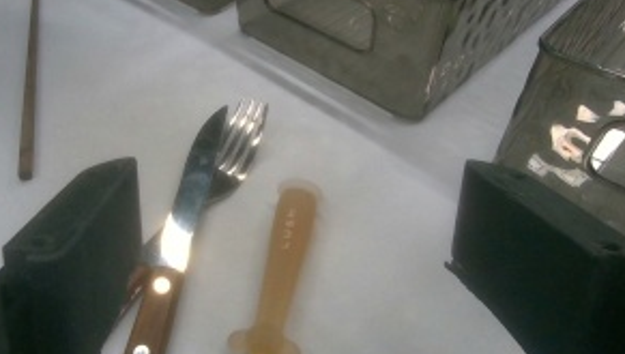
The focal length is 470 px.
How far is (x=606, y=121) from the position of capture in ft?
0.617

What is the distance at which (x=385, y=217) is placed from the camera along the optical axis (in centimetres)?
22.7

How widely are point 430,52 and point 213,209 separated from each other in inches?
5.15

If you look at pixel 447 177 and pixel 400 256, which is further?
pixel 447 177

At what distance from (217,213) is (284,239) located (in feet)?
0.134

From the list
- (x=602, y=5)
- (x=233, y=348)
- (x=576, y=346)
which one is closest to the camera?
(x=576, y=346)

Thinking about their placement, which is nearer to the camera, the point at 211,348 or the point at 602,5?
the point at 211,348

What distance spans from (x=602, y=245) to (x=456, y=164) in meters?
0.180

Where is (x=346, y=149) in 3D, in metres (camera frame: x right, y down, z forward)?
(0.018, -0.015, 0.256)

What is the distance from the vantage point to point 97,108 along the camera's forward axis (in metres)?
0.270

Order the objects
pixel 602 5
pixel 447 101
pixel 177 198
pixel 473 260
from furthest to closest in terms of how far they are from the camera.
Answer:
pixel 447 101 → pixel 602 5 → pixel 177 198 → pixel 473 260

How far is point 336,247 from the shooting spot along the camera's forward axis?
0.704 ft

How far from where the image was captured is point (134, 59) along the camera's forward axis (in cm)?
30.4

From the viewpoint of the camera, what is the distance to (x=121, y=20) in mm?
336

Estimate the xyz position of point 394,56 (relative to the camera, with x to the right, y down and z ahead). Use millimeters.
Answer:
(42, -63, 246)

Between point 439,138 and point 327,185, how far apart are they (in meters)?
0.071

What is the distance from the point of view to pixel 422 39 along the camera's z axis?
230 millimetres

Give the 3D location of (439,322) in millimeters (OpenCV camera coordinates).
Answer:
(49, 58, 195)

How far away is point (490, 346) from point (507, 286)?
0.113m

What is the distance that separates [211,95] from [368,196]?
0.116 m

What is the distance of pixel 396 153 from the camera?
255 mm

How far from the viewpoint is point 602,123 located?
19.0 cm

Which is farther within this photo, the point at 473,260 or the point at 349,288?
the point at 349,288
